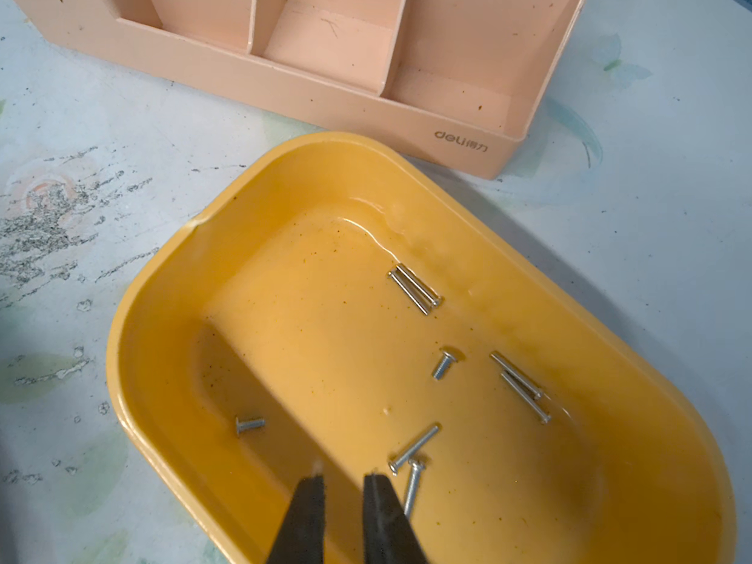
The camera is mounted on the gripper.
the shallow yellow-orange plastic storage box seen at column 552, row 311 lateral offset from jaws: right by 10.1 cm
